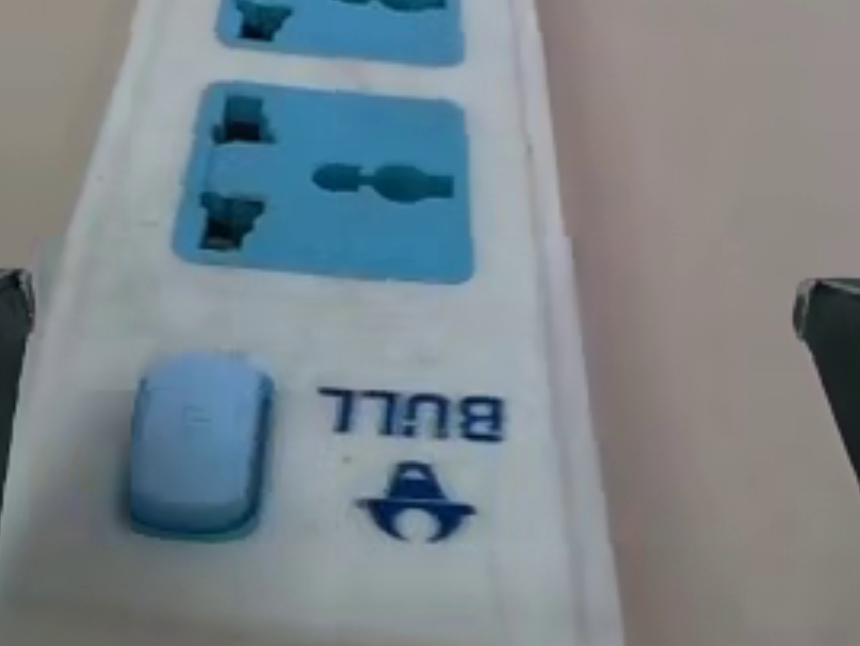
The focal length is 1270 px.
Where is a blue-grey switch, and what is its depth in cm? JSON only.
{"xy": [196, 452], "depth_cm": 11.2}
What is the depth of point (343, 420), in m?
0.120
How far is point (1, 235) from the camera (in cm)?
19.1
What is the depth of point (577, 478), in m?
0.123
